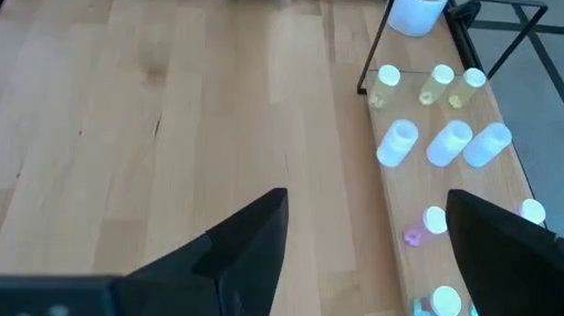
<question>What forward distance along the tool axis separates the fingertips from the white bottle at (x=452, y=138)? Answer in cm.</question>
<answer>29.4</answer>
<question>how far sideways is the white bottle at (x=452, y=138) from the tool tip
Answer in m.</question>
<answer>right by 0.126</answer>
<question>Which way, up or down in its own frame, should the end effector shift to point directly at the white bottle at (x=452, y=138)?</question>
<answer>down</answer>
